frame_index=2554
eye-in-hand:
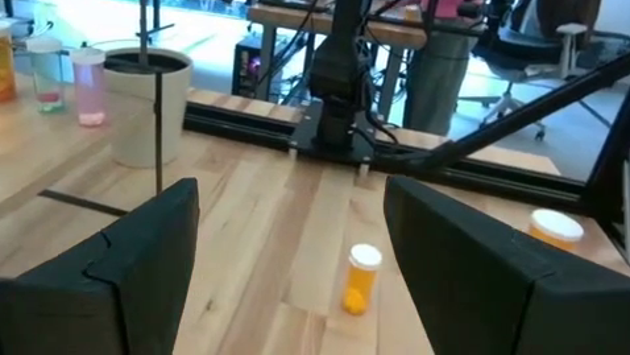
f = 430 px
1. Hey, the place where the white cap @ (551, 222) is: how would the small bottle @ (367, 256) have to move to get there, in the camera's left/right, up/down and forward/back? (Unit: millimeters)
Right by 206 mm; up by 14 mm; forward by 64 mm.
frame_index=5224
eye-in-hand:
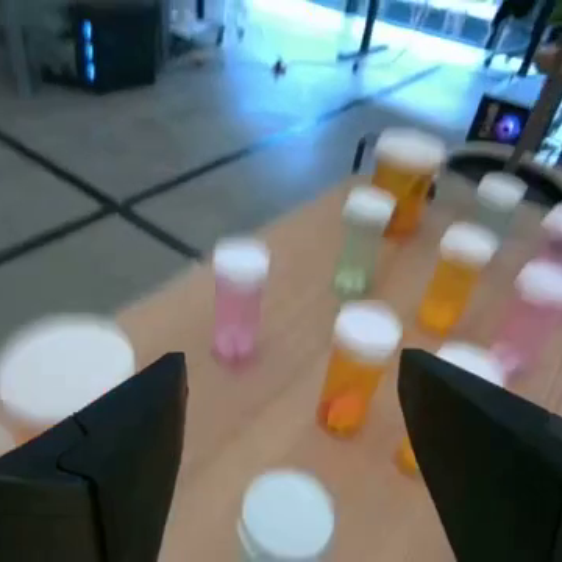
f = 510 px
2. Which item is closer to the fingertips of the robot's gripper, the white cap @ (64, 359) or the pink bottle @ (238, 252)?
The white cap.
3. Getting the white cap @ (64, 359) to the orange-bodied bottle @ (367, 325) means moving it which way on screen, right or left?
Right.
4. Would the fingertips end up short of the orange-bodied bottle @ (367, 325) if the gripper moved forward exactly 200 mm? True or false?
False.
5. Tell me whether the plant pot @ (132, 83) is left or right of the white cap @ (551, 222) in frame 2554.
Left.
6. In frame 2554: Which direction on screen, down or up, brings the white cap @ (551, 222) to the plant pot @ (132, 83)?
Up.
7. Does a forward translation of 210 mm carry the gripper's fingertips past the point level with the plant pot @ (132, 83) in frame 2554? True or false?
False.
